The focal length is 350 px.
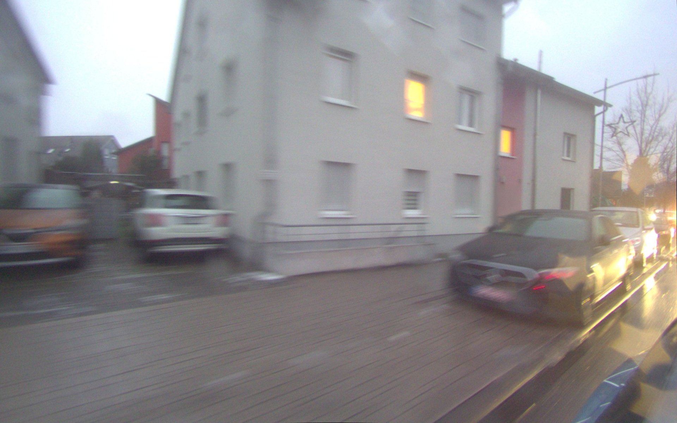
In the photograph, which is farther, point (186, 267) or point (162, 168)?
point (162, 168)

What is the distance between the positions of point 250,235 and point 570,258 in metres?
6.06

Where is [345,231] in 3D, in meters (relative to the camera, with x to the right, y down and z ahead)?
(0.25, 0.51, 7.59)

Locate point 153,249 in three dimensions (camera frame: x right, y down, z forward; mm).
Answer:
(-3640, 816, 7080)

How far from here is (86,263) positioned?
674 centimetres

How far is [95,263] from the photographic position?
724cm

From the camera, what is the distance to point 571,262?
447 cm

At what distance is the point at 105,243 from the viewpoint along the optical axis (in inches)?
383

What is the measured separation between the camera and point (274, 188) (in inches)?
298

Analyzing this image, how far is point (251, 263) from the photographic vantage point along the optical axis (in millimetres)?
7931

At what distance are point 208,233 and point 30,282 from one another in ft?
9.85

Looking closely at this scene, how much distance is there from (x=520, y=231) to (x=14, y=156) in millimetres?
13776

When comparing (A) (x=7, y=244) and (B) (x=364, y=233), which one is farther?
(B) (x=364, y=233)

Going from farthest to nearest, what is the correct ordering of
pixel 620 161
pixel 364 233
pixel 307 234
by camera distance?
1. pixel 620 161
2. pixel 364 233
3. pixel 307 234

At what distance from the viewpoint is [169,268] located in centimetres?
699

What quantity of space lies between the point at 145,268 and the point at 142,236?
0.62 m

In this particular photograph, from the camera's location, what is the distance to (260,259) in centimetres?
753

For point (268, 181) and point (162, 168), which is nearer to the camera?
point (268, 181)

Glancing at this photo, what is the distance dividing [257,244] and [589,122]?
19.7 metres

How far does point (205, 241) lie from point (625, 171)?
1541cm

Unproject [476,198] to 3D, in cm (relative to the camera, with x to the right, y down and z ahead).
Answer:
(487, -29, 1195)

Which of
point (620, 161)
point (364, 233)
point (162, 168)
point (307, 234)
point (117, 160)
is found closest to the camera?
point (307, 234)

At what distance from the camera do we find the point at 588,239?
5256 millimetres
